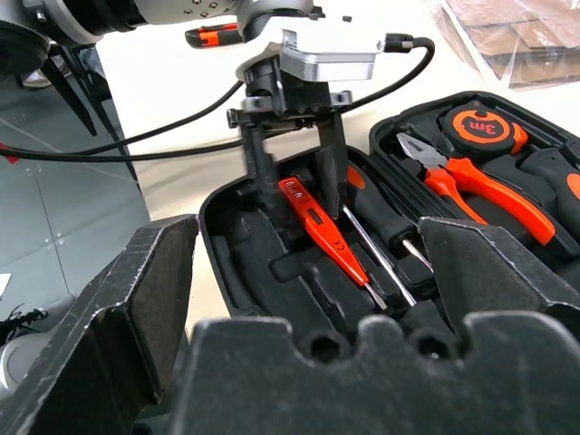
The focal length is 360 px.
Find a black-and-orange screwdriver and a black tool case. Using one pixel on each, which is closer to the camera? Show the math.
Black-and-orange screwdriver: pixel (319, 226), depth ~ 24.2 cm
Black tool case: pixel (492, 267), depth ~ 6.9 cm
Comparison: 6.9 < 24.2
Answer: black tool case
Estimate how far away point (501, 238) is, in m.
0.071
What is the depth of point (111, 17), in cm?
23.1
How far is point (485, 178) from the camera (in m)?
0.251
